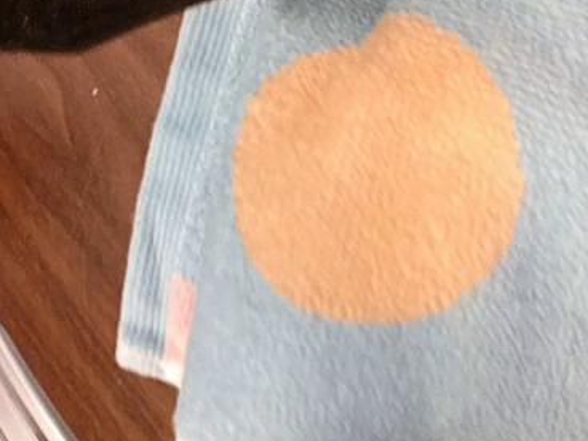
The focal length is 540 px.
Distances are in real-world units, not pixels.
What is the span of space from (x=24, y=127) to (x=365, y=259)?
0.154m

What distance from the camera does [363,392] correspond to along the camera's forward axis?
89mm

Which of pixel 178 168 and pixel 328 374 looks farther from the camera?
pixel 178 168

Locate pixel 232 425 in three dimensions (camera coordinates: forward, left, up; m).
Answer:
(0.095, 0.012, -0.038)

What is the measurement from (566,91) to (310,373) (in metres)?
0.063

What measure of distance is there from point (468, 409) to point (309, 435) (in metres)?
0.028

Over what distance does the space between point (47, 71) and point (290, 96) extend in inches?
4.89

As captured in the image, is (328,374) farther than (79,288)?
No

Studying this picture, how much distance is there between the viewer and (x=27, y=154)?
0.600ft

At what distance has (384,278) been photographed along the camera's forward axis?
8.8 centimetres

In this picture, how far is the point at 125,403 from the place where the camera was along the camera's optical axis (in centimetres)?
16.2

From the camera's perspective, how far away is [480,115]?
81 millimetres

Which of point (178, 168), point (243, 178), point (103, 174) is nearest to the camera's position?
point (243, 178)

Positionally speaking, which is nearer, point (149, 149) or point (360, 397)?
point (360, 397)

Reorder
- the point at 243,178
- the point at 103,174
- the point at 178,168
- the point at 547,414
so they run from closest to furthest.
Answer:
the point at 547,414
the point at 243,178
the point at 178,168
the point at 103,174

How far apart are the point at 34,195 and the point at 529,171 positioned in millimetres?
166

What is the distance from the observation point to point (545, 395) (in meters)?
0.078

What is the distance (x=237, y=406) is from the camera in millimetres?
95

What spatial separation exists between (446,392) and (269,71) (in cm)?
6.5

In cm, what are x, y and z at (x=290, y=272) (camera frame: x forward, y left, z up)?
(9.3, 0.1, -0.9)

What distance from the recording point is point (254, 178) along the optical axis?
0.318ft

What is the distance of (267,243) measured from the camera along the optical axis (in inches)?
3.74

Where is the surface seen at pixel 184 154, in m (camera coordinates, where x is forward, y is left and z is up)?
(0.131, 0.027, 0.016)
